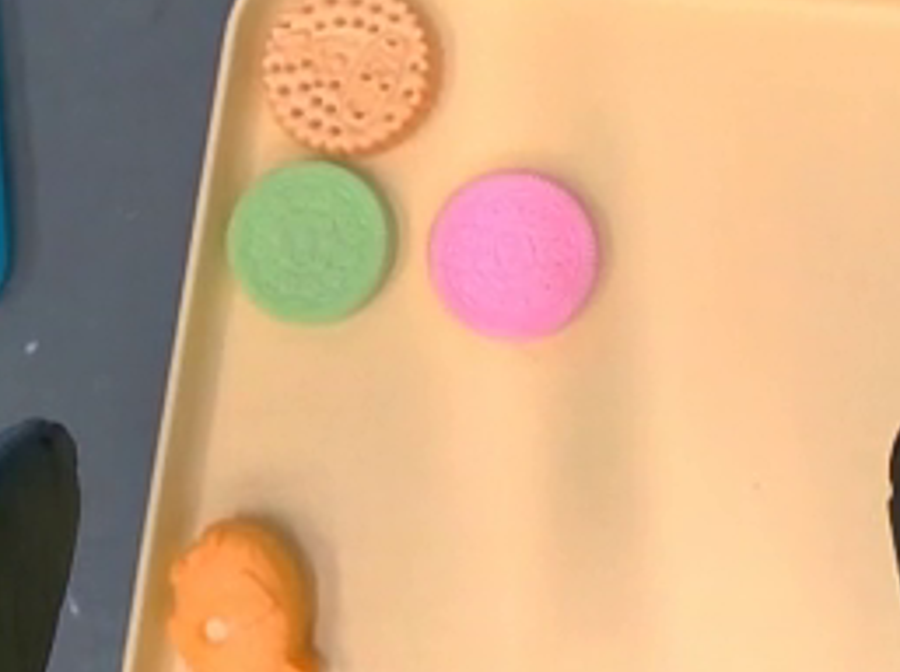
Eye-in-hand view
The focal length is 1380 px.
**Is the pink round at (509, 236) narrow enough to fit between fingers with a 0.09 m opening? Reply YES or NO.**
YES

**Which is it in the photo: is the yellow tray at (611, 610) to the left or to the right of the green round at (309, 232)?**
Right

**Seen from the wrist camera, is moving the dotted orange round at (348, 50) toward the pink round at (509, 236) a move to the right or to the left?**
Right

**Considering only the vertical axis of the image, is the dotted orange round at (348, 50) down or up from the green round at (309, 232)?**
Up

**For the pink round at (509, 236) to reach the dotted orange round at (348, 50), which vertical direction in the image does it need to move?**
Up

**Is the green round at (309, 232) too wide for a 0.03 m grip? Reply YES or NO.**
YES

